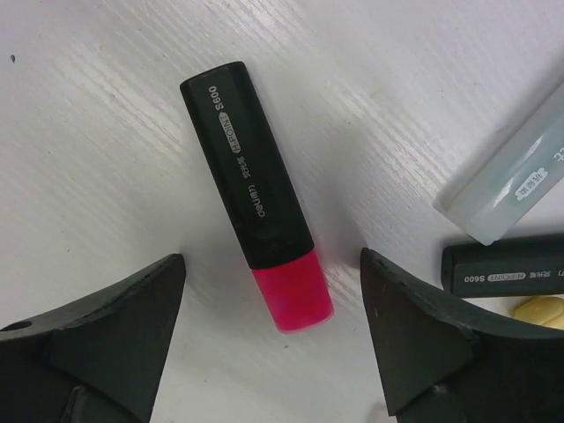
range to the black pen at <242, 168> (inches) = 5
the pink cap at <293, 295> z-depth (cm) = 14
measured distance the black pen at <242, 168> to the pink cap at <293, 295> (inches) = 2
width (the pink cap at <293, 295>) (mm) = 26
